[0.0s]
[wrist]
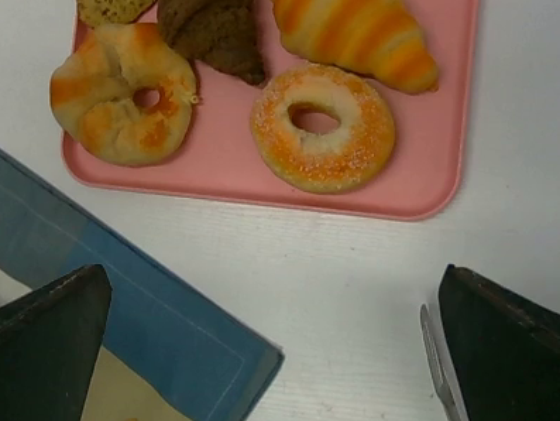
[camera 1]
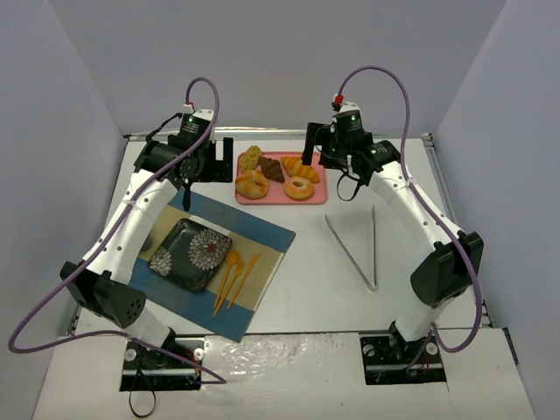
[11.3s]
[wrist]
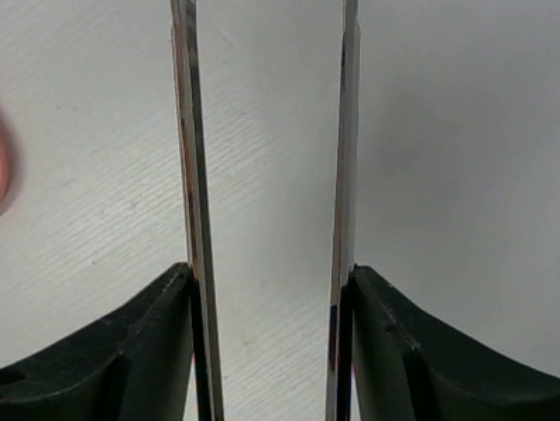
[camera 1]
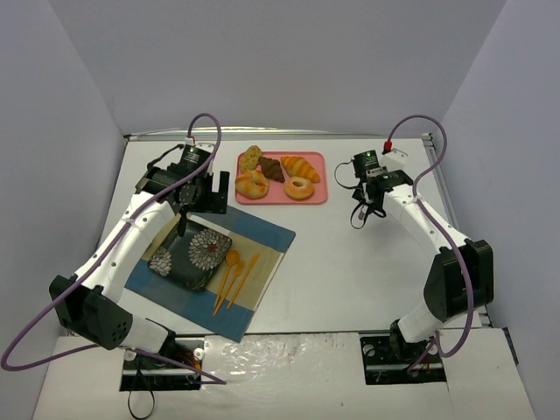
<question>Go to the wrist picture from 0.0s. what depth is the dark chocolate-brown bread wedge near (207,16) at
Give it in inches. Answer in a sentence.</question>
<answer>That's 15 inches.</answer>
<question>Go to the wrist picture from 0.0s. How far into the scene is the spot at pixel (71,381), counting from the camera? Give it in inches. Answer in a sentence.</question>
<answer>The spot at pixel (71,381) sits about 5 inches away.</answer>
